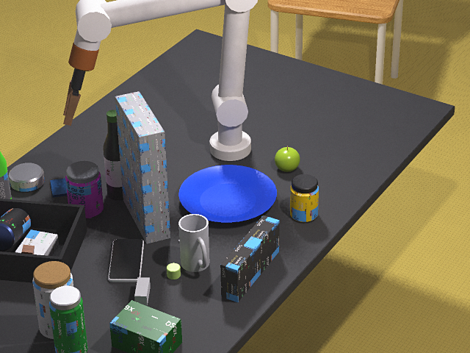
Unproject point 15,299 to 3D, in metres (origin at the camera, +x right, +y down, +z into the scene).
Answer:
(-0.480, 0.269, 2.692)

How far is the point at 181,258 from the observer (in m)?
2.766

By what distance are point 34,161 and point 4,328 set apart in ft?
2.060

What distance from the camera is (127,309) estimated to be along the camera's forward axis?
8.402 ft

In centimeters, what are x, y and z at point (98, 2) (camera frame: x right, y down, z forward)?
(-32.2, -41.1, 291.2)

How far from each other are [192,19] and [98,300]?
264.2 cm

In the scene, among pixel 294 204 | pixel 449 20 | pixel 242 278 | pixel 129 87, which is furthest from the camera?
pixel 449 20

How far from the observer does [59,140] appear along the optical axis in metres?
3.206

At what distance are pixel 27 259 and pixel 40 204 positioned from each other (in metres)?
0.193

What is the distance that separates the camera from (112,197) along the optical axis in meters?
2.986

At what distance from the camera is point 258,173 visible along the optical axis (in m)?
3.032

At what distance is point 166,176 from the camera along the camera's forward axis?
9.055 feet

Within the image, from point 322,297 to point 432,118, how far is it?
72.0 centimetres

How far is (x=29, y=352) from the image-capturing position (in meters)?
2.554

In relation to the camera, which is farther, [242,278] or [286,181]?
[286,181]

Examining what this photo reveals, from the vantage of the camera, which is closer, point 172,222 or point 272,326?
point 172,222

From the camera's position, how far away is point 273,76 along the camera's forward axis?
11.355ft
